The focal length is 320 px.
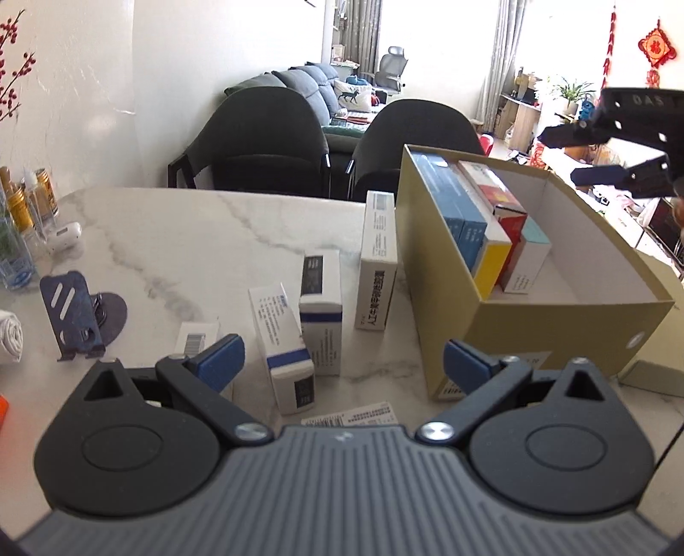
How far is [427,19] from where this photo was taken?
333.3 centimetres

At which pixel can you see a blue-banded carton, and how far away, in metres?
(320, 312), 0.201 metres

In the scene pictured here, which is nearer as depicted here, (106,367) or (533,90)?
(106,367)

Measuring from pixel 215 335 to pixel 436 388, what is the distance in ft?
0.537

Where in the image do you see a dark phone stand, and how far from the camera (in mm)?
(76, 317), 210 mm

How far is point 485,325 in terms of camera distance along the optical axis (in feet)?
0.567

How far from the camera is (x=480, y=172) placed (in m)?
0.359

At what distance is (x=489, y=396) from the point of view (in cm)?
7.1

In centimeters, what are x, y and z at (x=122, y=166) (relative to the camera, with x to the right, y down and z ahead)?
(-57.0, -25.2, 64.4)

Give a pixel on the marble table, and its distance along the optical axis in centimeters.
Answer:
(192,240), 37.9 centimeters

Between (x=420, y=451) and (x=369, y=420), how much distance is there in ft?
0.532

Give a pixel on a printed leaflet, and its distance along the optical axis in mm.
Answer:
(351, 415), 203 mm

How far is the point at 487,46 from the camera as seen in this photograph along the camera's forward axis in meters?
3.418

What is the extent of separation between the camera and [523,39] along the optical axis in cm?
323.5

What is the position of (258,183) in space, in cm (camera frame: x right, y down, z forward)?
(-32.2, -30.7, 115.3)

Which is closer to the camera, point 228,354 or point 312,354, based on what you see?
point 228,354

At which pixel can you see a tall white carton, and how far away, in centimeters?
[376, 265], 24.5 centimeters

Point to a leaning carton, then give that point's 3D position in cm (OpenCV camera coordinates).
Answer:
(284,342), at (-3.9, 5.2, 20.3)

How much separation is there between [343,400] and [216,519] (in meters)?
0.210

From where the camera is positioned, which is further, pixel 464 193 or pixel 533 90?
pixel 533 90

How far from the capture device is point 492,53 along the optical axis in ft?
11.363

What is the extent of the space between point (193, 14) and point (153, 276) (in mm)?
976

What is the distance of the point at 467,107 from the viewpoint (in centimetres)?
406.9
